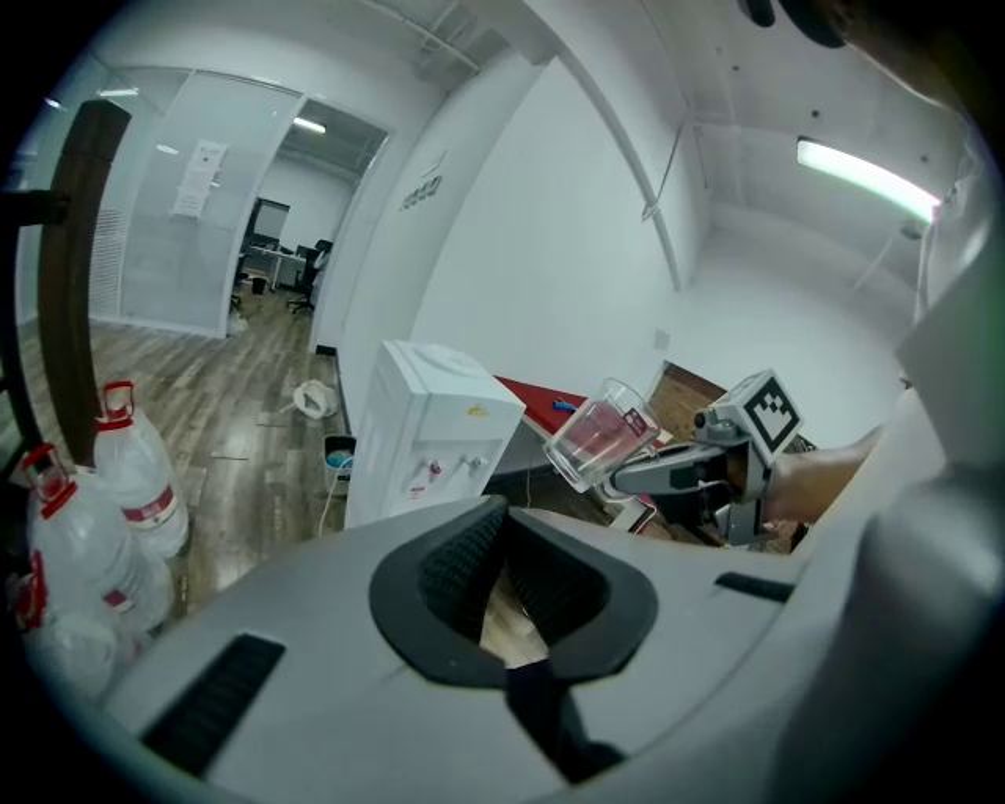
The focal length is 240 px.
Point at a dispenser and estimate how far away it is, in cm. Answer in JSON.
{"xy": [423, 434], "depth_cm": 41.8}
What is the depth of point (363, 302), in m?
1.426
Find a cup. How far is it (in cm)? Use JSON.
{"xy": [600, 434], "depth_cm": 21.9}
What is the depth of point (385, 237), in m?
1.309
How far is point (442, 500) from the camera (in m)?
0.605
